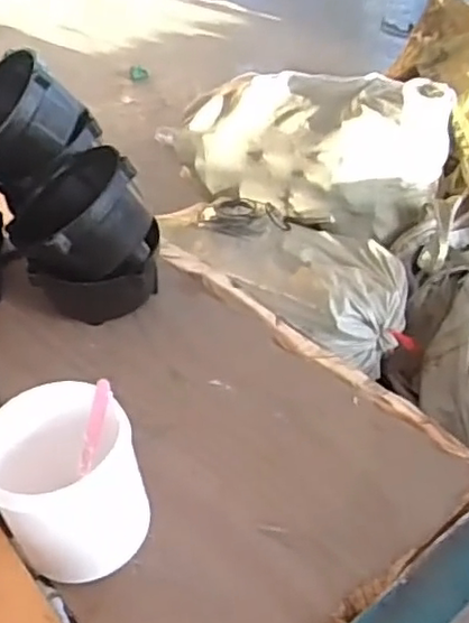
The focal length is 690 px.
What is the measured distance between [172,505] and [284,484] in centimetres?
8.8

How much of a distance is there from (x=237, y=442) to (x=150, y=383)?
4.20 inches

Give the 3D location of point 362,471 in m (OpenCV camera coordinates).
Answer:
(0.100, 0.124, 0.536)

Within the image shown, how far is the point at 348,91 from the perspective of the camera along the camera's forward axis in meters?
1.732

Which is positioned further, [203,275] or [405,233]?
[405,233]

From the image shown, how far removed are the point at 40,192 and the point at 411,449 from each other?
425 mm

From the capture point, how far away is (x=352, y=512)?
1.666 ft

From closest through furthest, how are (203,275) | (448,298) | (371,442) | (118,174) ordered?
(371,442)
(118,174)
(203,275)
(448,298)

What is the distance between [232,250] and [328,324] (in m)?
0.376

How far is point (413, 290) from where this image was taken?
1593 mm

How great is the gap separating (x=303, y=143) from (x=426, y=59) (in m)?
0.451

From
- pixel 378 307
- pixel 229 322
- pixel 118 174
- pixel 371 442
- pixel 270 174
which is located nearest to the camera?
pixel 371 442

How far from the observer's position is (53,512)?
1.415ft

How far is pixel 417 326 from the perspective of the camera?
156.2 centimetres

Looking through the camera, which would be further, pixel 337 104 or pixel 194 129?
pixel 194 129

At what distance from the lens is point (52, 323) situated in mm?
722

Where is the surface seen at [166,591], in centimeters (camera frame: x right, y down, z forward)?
(-4.6, 19.1, 47.3)

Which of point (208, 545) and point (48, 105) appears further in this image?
point (48, 105)

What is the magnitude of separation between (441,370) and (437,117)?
0.577 m

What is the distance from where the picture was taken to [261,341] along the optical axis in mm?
653

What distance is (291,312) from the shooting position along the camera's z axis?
144.7 cm

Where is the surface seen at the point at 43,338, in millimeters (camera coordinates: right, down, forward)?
(-193, 28, 705)

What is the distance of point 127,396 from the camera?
0.626 metres
